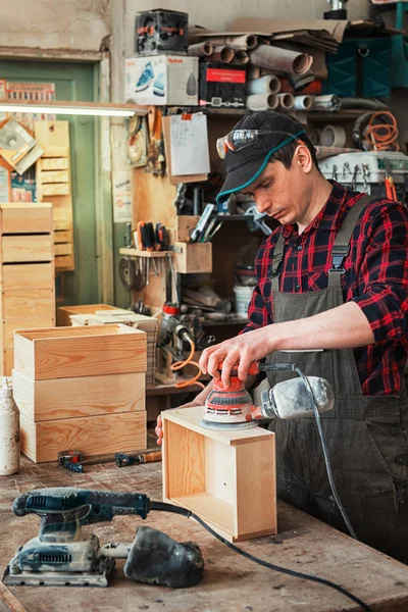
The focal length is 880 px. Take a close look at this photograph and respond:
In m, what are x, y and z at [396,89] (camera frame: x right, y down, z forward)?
(1.27, -1.43, 5.80)

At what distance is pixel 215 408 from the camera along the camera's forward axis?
2166mm

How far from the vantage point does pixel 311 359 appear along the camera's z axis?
248 centimetres

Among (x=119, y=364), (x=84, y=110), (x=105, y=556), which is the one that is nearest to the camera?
(x=105, y=556)

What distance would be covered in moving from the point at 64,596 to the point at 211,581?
12.1 inches

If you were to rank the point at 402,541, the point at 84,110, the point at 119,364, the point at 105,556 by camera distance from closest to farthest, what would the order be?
the point at 105,556, the point at 402,541, the point at 119,364, the point at 84,110

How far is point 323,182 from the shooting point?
2557mm

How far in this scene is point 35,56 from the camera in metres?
5.07

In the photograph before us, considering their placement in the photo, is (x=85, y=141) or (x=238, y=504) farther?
(x=85, y=141)

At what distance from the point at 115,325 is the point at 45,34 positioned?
2.41 meters

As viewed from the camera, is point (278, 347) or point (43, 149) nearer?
point (278, 347)

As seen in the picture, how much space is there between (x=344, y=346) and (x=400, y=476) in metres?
0.53

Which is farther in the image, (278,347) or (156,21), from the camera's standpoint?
(156,21)

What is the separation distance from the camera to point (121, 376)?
9.77ft

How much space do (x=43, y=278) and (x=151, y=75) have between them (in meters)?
1.25

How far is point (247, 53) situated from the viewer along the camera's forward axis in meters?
4.87

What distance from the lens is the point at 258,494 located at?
2135mm

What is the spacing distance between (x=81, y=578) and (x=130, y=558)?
111mm

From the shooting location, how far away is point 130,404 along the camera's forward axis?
3.01 metres

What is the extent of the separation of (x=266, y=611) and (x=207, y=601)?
13 centimetres

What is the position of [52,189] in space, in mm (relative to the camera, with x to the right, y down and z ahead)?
(-899, -693, 5227)

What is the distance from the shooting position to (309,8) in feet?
18.2

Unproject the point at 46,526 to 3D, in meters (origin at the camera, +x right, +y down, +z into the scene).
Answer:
(-0.34, 0.48, 1.91)
